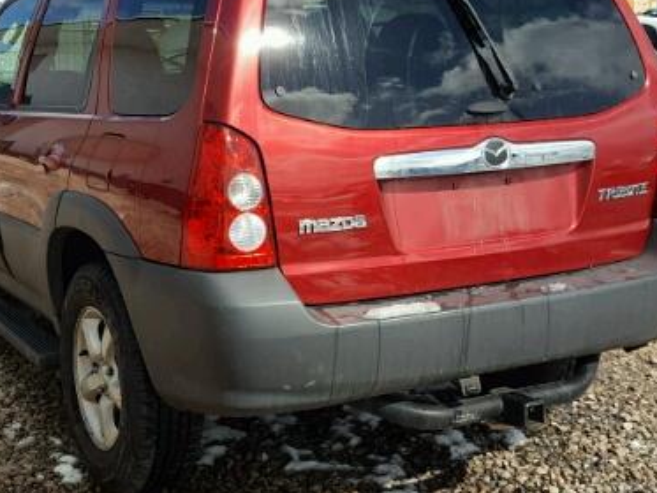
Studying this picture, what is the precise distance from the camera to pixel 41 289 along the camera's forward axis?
389cm

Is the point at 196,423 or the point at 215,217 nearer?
the point at 215,217

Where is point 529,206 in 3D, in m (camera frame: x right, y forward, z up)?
(0.63, 3.15, 0.13)

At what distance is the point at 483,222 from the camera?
3.06m

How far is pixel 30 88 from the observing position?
415 cm

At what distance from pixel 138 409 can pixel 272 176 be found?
93 cm

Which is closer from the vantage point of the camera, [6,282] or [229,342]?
[229,342]

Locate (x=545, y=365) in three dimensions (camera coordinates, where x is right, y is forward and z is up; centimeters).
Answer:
(76, 355, -42)

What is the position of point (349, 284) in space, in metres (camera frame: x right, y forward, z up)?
(0.06, 2.87, -0.11)

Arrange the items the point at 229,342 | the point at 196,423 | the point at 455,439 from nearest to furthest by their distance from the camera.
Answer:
the point at 229,342, the point at 196,423, the point at 455,439

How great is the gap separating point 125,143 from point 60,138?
0.60m

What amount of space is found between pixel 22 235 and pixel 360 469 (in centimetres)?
165

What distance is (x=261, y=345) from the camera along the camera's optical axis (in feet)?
8.99

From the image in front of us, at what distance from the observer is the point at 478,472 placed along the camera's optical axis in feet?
12.1

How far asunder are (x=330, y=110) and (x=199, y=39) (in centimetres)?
44

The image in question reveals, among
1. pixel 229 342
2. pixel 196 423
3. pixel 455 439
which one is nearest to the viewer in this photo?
pixel 229 342

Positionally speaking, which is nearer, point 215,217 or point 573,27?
point 215,217

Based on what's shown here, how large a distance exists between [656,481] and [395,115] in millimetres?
1715

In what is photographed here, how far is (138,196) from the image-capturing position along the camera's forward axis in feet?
9.85

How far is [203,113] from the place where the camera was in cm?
279

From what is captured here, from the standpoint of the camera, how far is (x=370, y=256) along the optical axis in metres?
2.88

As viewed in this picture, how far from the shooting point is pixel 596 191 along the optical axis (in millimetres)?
3282

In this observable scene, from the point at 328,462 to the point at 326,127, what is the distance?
1487mm
